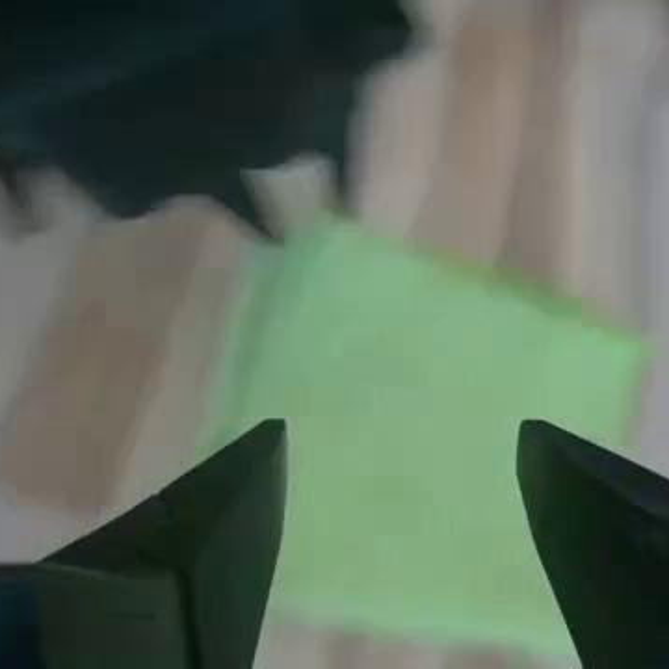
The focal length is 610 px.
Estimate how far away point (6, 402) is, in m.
0.22
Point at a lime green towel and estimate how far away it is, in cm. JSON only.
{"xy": [404, 352], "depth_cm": 26.0}
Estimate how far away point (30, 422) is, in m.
0.22
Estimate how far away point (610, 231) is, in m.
0.31
